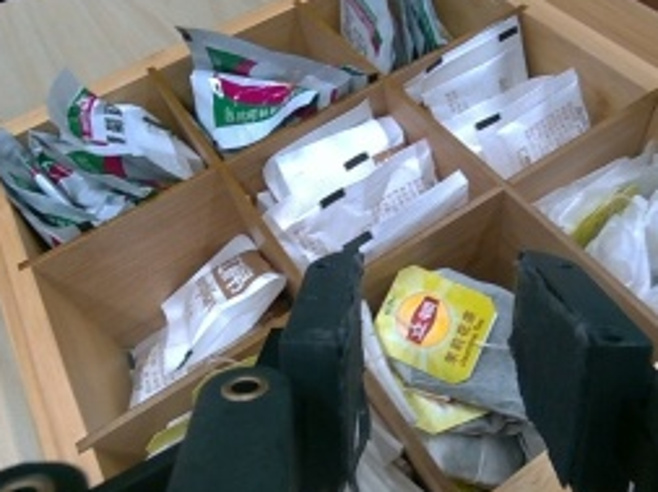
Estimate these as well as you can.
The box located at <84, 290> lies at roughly 197mm from the camera.
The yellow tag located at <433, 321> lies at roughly 167mm from the camera.
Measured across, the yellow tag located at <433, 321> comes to 31mm.
